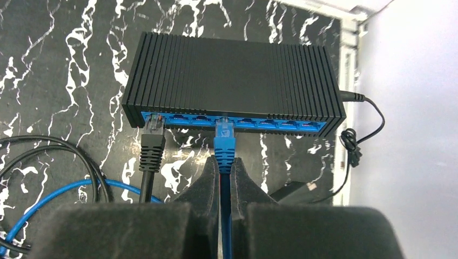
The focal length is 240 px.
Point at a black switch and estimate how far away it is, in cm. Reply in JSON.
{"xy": [232, 75], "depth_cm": 15.3}
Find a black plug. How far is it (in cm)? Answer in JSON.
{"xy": [154, 137], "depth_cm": 13.9}
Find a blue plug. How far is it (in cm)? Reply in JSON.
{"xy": [224, 137], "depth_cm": 13.8}
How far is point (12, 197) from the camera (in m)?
0.262
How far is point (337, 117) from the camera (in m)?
0.145
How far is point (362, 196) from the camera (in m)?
0.358
